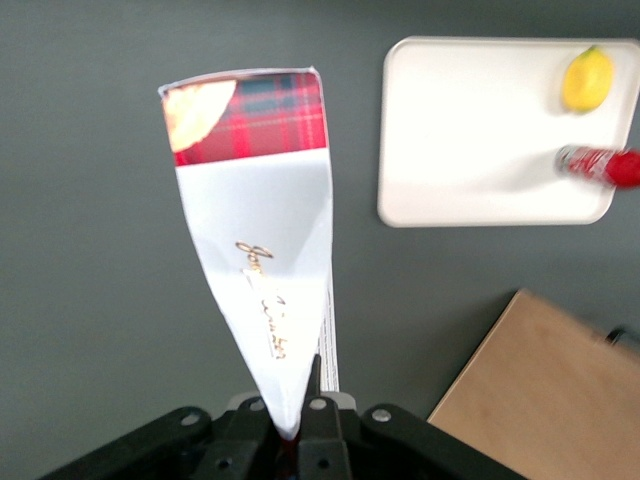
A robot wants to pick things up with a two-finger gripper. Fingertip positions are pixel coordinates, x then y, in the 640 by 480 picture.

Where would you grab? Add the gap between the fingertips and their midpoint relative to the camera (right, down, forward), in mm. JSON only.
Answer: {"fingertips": [[549, 100], [610, 95]], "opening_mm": 90, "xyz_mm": [373, -213, 559]}

